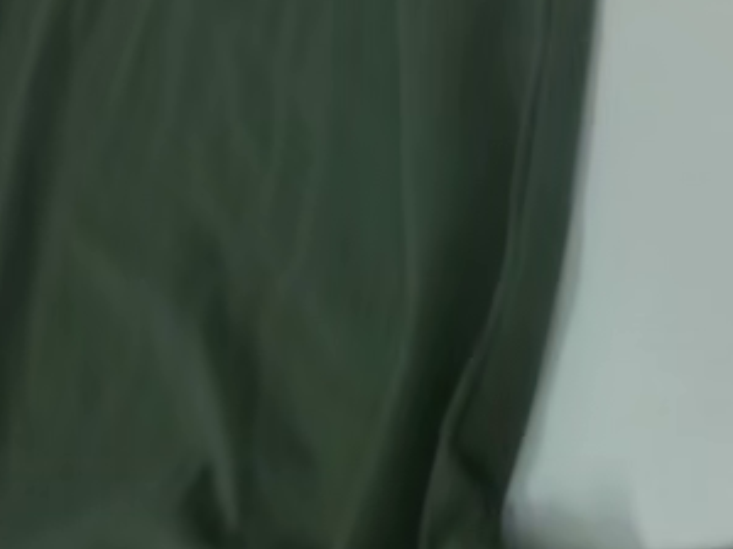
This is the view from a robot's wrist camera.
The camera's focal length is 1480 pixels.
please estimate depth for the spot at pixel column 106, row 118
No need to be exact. In this image, the depth of the spot at pixel column 106, row 118 is roughly 20 in.
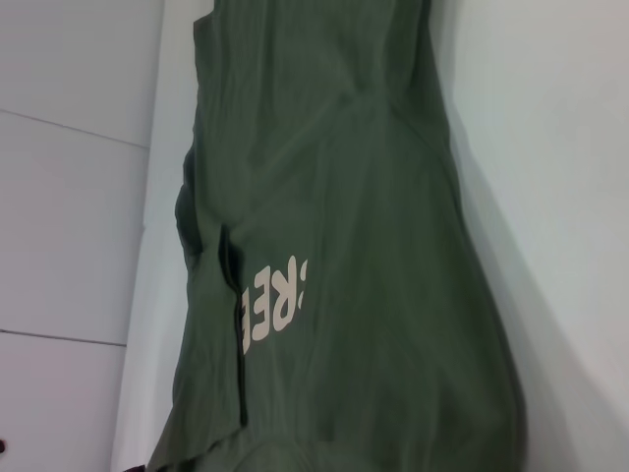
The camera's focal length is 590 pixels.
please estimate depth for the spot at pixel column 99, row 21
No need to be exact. In this image, the depth of the spot at pixel column 99, row 21 is roughly 50 in.
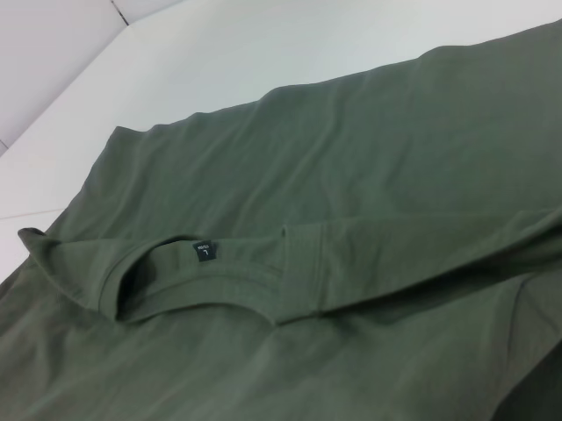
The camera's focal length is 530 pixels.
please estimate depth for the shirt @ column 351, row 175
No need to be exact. In this image, the depth of the shirt @ column 351, row 175 is roughly 16 in.
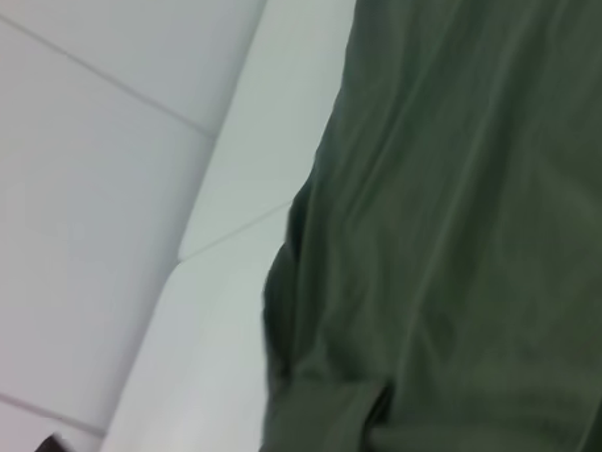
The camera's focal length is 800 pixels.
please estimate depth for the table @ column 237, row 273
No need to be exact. In this image, the depth of the table @ column 237, row 273 is roughly 30 in.
